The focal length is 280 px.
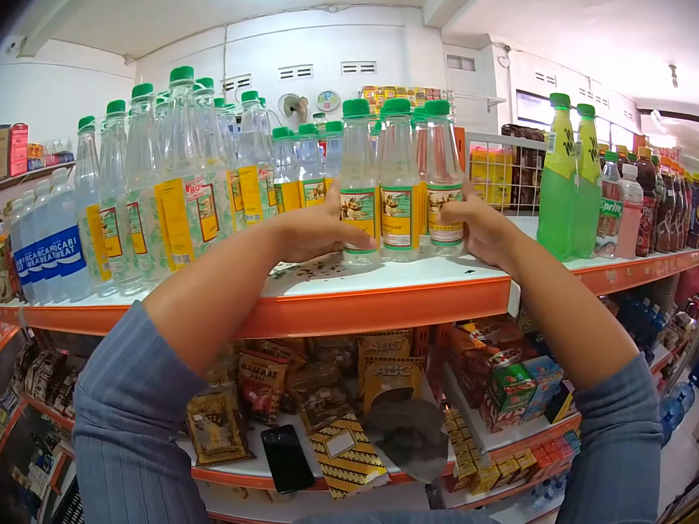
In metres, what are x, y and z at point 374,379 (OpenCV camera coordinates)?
(0.054, 0.260, 0.579)

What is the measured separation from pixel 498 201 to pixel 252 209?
52.8cm

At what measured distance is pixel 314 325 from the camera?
0.27 m

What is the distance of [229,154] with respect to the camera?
432mm

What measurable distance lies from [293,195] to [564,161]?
16.67 inches

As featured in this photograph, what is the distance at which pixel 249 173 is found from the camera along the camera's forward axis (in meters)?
0.43

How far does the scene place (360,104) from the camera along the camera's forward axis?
0.899 feet

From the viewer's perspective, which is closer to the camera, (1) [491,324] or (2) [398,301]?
(2) [398,301]

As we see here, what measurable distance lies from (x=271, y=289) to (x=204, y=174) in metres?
0.15

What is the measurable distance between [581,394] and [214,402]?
2.036ft

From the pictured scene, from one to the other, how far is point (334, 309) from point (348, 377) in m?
0.44

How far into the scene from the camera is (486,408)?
48.5 cm

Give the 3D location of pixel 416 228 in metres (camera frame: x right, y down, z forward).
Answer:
(0.078, -0.039, 0.319)

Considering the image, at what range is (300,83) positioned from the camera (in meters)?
2.43

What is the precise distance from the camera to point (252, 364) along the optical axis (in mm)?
589

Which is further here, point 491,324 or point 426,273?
point 491,324

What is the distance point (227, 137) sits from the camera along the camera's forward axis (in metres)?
0.42

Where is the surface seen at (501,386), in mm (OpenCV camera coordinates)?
(281, 233, 430)

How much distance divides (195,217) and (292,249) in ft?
0.37

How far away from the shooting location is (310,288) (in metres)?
0.28
